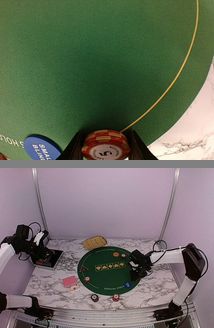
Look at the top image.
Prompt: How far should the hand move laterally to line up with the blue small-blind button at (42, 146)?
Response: 6.4 cm to the left.

